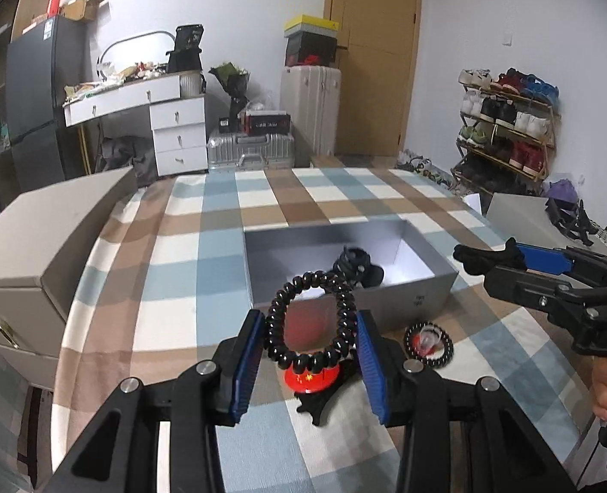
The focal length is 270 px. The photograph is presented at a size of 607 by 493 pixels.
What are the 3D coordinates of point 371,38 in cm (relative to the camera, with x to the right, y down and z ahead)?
(55.3, -174.3, 165.1)

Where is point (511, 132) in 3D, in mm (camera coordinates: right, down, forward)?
(1222, -683, 1089)

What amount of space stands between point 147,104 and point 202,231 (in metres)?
1.40

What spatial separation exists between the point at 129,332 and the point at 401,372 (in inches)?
9.52

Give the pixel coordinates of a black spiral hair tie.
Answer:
[310,320]

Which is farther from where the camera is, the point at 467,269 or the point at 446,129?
the point at 446,129

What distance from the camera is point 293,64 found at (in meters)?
1.44

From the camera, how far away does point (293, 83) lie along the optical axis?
1432 mm

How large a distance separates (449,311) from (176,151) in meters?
1.64

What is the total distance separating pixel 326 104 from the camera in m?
1.46

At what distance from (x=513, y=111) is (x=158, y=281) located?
165.9 centimetres

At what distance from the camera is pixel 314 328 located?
7.66 inches

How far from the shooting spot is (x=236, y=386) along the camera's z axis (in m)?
0.07

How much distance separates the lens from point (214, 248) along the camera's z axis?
32.4cm

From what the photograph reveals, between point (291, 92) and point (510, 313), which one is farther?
point (291, 92)

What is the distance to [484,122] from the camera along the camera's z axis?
46.90 inches

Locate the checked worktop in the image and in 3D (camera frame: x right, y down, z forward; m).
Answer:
[180,260], at (-0.151, 0.016, 0.299)

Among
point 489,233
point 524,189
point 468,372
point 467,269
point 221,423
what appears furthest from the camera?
point 524,189

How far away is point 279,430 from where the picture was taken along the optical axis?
15.2 centimetres
